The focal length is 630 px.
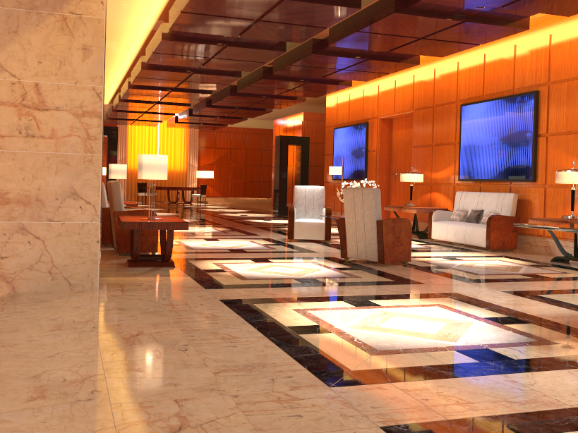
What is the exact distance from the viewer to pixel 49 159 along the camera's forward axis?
5.25 metres

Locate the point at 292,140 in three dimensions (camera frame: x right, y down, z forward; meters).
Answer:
(0.11, -2.37, 19.50)

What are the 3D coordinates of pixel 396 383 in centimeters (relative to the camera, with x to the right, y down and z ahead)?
(53, 83, 317)

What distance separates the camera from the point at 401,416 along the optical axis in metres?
2.73

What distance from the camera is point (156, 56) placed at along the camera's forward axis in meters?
11.3

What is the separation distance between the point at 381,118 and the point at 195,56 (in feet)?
18.0

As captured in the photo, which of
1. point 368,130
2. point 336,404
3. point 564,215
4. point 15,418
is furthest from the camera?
point 368,130

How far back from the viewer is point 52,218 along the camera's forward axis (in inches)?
208

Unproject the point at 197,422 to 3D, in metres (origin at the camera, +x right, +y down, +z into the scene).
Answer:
(-0.37, 0.84, 2.57)

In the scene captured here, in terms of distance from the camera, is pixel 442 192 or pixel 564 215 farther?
pixel 442 192

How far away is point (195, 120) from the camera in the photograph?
76.7ft

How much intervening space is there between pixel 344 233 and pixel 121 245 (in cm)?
286

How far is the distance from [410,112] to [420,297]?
882cm

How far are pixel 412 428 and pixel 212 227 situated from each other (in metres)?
11.1

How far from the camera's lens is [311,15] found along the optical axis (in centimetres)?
842

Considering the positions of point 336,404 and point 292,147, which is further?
point 292,147

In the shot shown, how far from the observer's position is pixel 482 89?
1140 cm

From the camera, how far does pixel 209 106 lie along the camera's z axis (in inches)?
752

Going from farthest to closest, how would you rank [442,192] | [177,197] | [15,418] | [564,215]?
[177,197] > [442,192] > [564,215] > [15,418]

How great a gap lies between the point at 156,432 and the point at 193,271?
4425 mm

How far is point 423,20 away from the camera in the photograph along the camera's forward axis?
336 inches

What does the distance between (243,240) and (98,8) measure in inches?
233
